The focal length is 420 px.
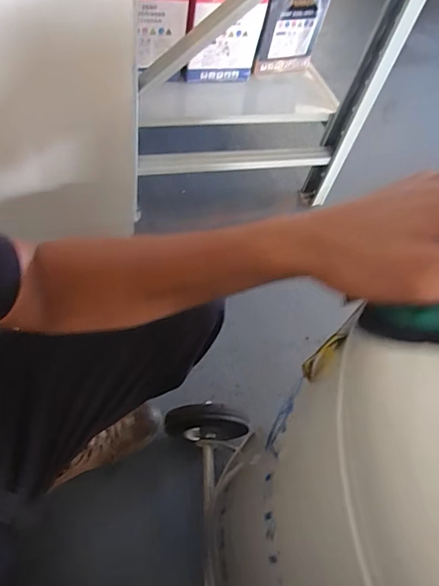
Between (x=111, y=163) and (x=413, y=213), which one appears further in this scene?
(x=111, y=163)

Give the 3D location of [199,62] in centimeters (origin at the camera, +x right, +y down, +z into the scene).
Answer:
(-5.1, -58.6, 99.5)

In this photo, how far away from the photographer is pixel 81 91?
517mm

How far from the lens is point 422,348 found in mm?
210

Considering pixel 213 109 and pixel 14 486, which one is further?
pixel 213 109

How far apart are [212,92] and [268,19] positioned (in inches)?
8.88

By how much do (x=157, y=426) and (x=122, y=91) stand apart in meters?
0.600

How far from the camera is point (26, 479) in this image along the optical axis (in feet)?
1.511

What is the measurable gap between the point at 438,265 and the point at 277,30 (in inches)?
42.11

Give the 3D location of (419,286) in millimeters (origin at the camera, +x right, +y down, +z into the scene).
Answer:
(95, -4, 205)

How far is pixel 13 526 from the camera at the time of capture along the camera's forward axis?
17.67 inches

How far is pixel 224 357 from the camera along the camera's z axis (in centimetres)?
95.7

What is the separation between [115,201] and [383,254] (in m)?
0.545

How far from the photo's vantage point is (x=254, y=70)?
1092 mm

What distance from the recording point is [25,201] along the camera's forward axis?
0.628 m

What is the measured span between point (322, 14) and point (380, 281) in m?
1.131

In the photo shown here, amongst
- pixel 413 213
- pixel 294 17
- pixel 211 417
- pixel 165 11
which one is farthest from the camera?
pixel 294 17

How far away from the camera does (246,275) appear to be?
0.907ft

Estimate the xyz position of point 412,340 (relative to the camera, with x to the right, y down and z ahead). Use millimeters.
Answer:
(93, 22, 213)

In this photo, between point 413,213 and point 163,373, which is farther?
point 163,373

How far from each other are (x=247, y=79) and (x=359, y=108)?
30.9cm

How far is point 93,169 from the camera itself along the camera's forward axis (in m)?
0.613

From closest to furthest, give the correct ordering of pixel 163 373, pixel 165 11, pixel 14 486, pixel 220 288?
1. pixel 220 288
2. pixel 14 486
3. pixel 163 373
4. pixel 165 11
